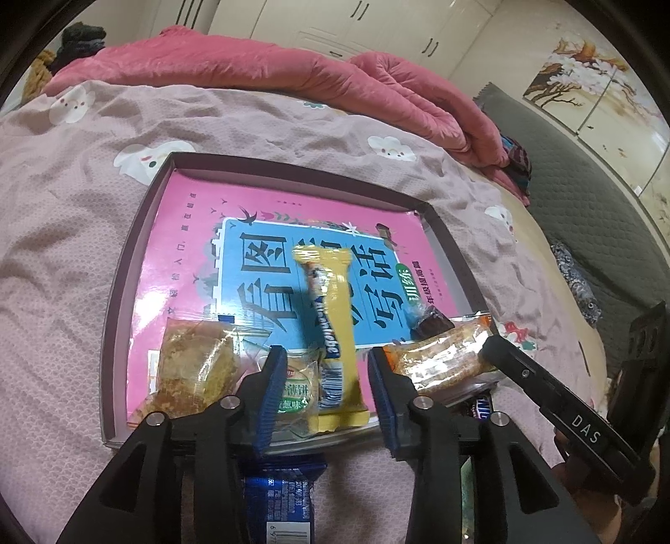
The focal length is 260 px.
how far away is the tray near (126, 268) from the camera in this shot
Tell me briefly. Maybe 11.8cm.
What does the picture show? A gripper is held over a bed where packaged snacks lie in and around a shallow box containing a pink and blue picture book.
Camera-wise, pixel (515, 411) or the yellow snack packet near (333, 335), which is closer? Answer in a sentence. I'd say the yellow snack packet near (333, 335).
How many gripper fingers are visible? Two
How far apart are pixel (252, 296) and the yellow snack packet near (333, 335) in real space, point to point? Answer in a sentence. My estimate is 6.4cm.
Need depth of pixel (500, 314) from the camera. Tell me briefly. Looks like 29.6cm.
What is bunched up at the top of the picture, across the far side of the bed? A pink quilt
